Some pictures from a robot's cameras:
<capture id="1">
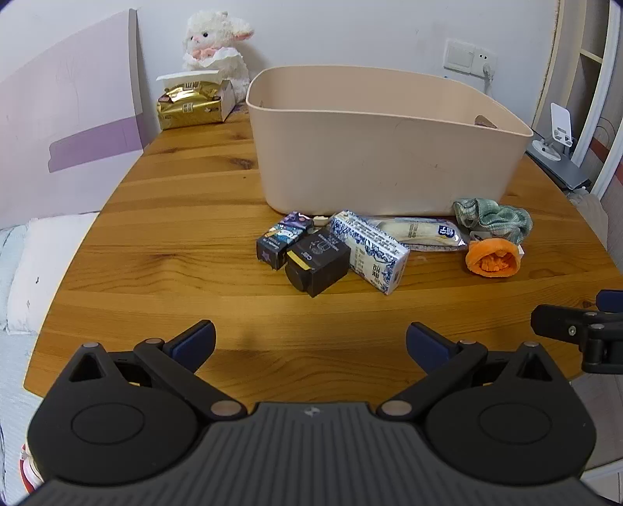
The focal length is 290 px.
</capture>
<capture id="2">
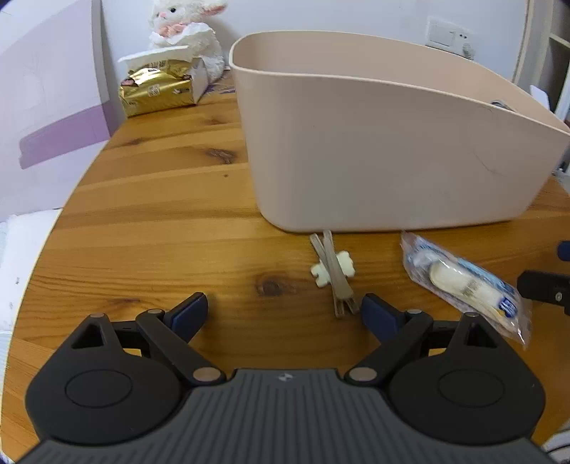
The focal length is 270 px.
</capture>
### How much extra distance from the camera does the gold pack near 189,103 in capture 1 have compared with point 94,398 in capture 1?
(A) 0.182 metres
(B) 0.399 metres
(B)

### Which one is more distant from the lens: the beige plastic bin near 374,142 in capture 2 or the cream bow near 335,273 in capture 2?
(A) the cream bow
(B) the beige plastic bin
(A)

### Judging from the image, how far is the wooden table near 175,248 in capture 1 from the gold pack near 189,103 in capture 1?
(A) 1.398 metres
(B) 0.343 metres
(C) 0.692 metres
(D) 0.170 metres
(B)

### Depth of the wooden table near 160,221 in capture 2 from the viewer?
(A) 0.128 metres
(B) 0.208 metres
(B)

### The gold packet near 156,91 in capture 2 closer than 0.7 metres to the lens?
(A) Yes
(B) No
(A)

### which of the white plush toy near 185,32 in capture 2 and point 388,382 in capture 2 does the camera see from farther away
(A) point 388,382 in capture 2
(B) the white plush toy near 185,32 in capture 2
(B)

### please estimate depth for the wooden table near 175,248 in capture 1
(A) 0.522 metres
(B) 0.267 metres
(B)

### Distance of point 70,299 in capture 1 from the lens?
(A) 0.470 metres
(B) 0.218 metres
(B)

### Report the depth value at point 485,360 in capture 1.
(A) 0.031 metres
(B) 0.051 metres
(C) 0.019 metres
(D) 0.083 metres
(D)

